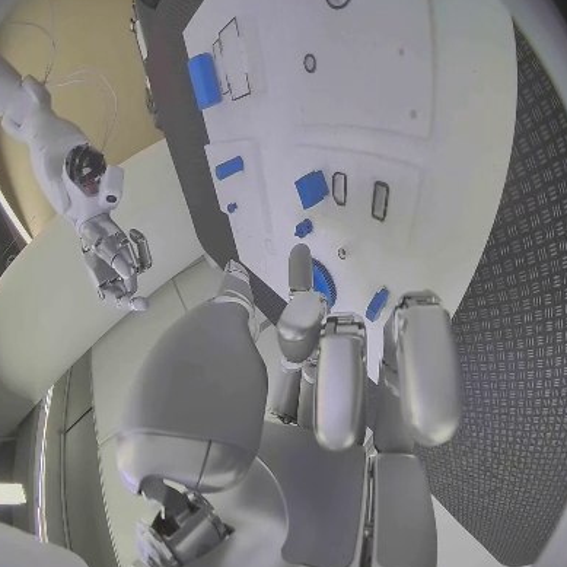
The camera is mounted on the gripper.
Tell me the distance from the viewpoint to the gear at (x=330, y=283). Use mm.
221 mm.
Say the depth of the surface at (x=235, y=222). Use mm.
352 mm.
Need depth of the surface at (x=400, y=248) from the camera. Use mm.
140 mm.
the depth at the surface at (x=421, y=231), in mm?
122 mm.
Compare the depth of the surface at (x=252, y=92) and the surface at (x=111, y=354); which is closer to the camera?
The surface at (x=252, y=92).
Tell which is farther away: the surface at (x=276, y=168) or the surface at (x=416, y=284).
The surface at (x=276, y=168).
